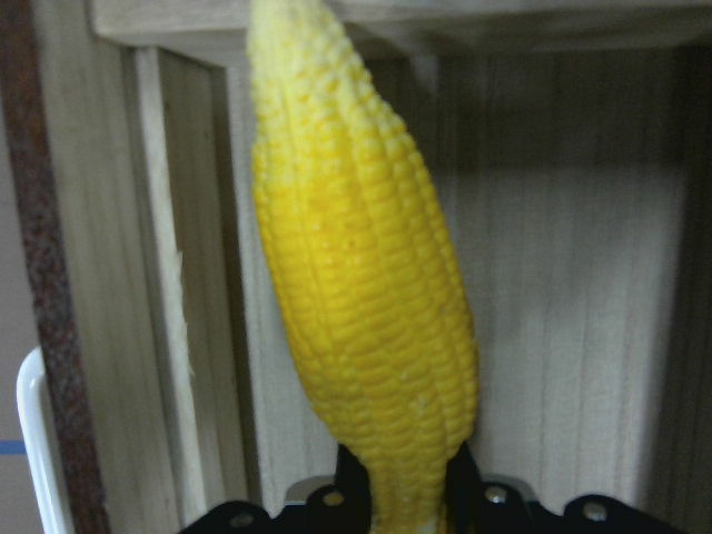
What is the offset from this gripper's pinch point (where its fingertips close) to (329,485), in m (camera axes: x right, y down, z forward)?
(-0.019, -0.008, -0.043)

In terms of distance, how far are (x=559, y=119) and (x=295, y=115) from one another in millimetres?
95

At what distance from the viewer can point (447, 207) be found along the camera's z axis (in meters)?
0.167

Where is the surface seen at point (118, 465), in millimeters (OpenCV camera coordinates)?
(-67, 55, 144)

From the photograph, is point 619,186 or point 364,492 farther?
point 619,186

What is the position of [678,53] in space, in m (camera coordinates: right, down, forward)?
(0.096, -0.065, 0.155)

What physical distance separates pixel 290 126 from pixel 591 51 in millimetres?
105

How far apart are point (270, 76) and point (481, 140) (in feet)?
0.267

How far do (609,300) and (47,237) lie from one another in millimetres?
167

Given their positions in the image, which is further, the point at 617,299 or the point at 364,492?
the point at 617,299

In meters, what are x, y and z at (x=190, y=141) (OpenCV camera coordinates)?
(-0.050, -0.038, 0.152)

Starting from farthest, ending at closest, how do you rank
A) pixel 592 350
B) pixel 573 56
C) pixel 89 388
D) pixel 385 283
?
pixel 592 350 → pixel 573 56 → pixel 89 388 → pixel 385 283

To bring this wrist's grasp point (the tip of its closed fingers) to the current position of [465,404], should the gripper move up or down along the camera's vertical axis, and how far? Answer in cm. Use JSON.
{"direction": "up", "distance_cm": 2.5}

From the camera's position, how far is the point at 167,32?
0.126 metres

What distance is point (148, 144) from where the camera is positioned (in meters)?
0.141

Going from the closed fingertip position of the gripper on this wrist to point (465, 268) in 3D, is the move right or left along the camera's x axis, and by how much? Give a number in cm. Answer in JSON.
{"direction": "right", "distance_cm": 2.3}

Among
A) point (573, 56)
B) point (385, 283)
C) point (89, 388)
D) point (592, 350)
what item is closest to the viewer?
point (385, 283)

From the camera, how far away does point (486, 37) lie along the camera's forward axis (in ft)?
0.455

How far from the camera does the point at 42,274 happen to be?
4.87 inches

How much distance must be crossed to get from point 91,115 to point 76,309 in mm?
48

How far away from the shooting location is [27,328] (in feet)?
1.016

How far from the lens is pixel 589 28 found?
0.133 m

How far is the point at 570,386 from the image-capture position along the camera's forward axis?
0.595 feet

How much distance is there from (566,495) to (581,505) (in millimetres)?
97

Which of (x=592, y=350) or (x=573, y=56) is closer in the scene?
(x=573, y=56)

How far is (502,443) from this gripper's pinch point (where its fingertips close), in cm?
4.9

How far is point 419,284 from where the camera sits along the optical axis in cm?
11.5
